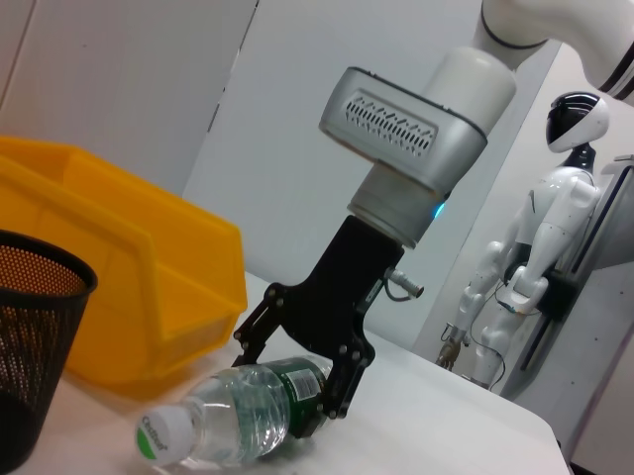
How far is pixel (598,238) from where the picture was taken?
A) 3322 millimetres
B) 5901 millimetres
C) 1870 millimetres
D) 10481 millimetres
C
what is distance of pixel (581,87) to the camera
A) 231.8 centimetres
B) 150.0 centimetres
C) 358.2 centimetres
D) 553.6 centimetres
A
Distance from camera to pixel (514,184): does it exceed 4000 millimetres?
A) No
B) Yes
A
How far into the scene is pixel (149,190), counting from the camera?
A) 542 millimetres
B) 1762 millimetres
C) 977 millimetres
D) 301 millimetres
A
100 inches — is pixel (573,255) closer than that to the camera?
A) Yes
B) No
A
